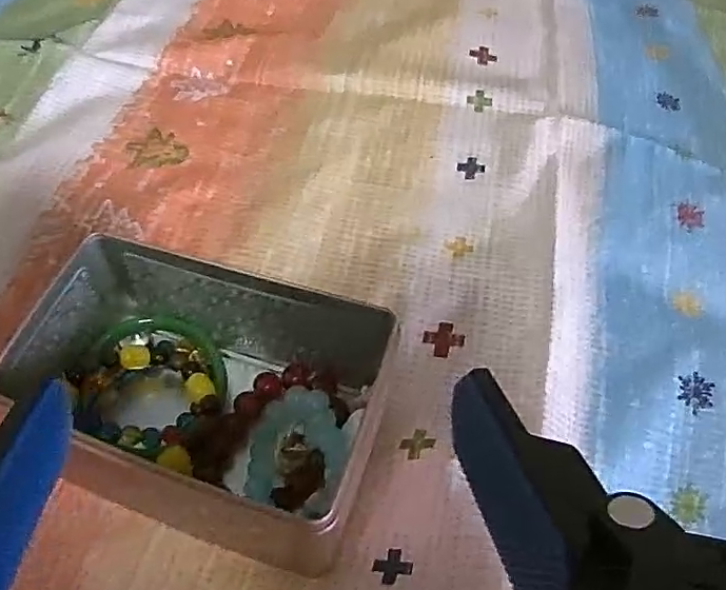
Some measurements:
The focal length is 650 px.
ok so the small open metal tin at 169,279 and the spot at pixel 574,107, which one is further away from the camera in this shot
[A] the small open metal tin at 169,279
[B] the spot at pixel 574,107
[B] the spot at pixel 574,107

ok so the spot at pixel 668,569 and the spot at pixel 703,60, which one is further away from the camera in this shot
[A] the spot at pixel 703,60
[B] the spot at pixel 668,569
[A] the spot at pixel 703,60

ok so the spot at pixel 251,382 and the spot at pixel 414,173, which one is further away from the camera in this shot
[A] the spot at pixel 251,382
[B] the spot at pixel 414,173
[B] the spot at pixel 414,173

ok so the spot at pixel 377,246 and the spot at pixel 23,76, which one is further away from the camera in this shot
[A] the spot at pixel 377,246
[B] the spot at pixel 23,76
[B] the spot at pixel 23,76

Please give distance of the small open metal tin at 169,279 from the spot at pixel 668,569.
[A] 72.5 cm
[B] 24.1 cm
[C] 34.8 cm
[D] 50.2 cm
[B] 24.1 cm

